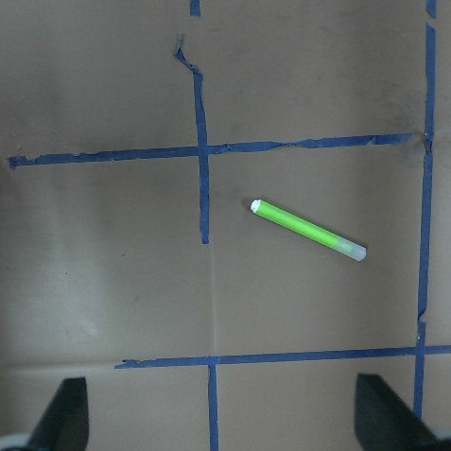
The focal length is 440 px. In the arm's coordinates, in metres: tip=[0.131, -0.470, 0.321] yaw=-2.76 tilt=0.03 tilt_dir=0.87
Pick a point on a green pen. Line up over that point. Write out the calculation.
Green pen: at (263, 208)
Going straight down, the gripper lands at: (205, 248)
Gap right in the picture: about 0.062 m
Gap up in the picture: about 0.044 m
Picture right, in the arm's axes = (cos(yaw), sin(yaw)) = (cos(-2.76), sin(-2.76)) = (-0.928, -0.372)
Picture up, in the arm's axes = (-sin(yaw), cos(yaw)) = (0.372, -0.928)
Move = gap right * picture right + gap up * picture up = 0.062 * (-0.928, -0.372) + 0.044 * (0.372, -0.928) = (-0.041, -0.064) m
Goal = tip + move = (0.131, -0.470) + (-0.041, -0.064) = (0.090, -0.534) m
Distance to move = sqrt((-0.041)^2 + (-0.064)^2) = 0.076 m
Lined up already (within 0.02 m)? 0.076 >= 0.02, so no
